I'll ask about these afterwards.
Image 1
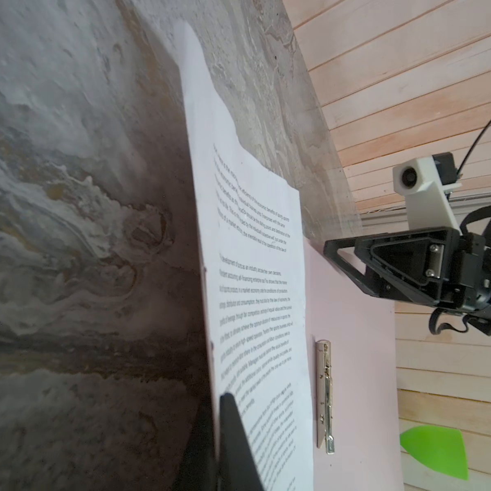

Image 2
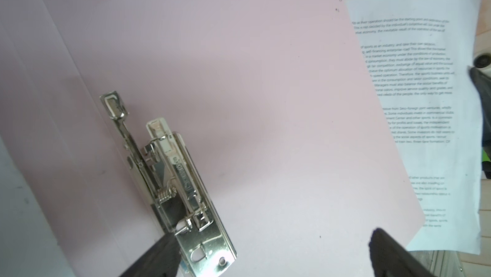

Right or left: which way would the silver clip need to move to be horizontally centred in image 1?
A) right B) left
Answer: B
